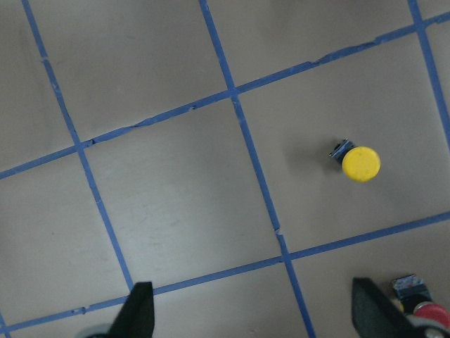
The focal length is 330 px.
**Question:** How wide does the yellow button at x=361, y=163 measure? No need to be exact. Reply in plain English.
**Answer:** Measured across, the yellow button at x=361, y=163 comes to 4 cm.

